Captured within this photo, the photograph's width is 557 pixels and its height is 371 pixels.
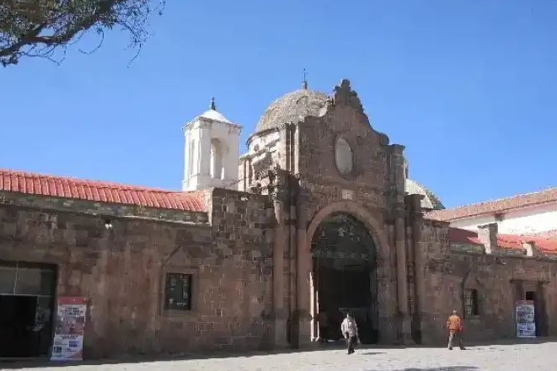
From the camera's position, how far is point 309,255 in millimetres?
19947

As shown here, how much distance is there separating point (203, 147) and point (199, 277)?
14.7 m

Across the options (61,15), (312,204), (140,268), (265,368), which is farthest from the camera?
(312,204)

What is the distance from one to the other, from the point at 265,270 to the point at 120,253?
4.78 meters

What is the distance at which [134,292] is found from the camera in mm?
16517

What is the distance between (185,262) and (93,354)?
11.6 ft

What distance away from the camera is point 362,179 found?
2199 cm

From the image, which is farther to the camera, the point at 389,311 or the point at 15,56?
the point at 389,311

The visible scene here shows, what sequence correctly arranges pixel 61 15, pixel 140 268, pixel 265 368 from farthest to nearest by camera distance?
pixel 140 268 > pixel 265 368 > pixel 61 15

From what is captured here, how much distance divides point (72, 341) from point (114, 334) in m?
1.09

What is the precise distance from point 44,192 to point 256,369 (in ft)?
25.0

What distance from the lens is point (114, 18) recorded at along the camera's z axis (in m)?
9.97

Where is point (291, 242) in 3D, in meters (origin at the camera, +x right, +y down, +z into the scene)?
(0.41, 1.85, 19.75)

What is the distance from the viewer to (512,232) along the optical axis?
3631 centimetres

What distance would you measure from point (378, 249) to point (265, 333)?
5630 mm

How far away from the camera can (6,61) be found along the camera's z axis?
9.83 metres

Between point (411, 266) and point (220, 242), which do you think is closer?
point (220, 242)

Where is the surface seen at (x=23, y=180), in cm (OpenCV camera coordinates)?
(-696, -13, 1649)

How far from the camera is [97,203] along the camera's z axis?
16.6m

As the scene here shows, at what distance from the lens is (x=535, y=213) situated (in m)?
35.6

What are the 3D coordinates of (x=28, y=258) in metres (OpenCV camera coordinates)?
(-6.24, 1.82, 15.13)

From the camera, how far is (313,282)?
73.0 ft

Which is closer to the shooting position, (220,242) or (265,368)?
(265,368)
